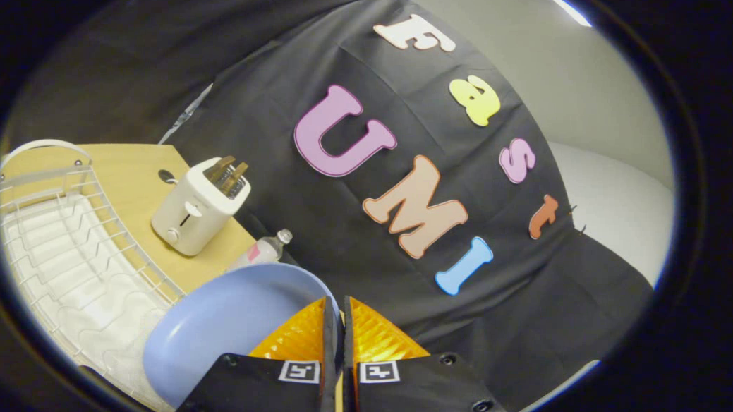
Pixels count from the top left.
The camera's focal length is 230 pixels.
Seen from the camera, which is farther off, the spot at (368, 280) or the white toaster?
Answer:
spot at (368, 280)
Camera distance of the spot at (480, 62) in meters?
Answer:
0.756
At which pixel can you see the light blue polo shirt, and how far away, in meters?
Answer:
not in this picture
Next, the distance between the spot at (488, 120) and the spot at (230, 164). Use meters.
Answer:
0.930
